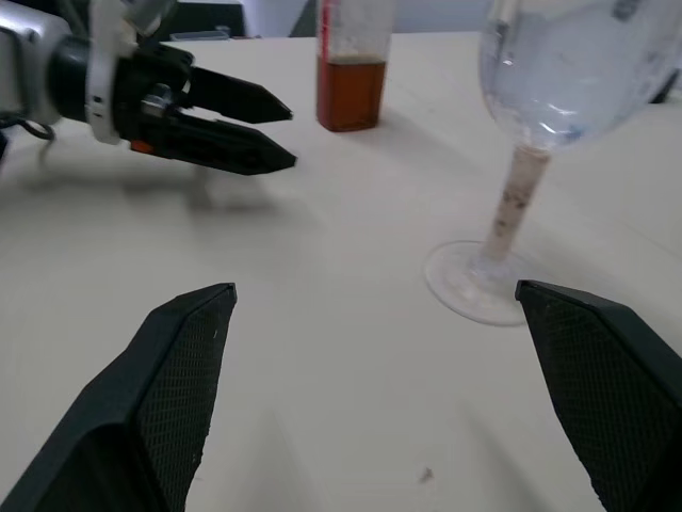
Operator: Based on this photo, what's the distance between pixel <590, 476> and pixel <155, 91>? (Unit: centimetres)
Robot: That's roughly 26.0 centimetres.
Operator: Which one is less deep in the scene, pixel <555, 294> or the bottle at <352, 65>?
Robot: Pretty sure it's pixel <555, 294>.
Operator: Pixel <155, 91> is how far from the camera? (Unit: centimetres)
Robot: Estimated at 23.9 centimetres.
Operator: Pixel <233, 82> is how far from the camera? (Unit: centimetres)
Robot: Depth: 30.1 centimetres.
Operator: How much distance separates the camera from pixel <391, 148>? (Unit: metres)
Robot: Estimated at 0.375 metres.
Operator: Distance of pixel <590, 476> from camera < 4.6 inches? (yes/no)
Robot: Yes
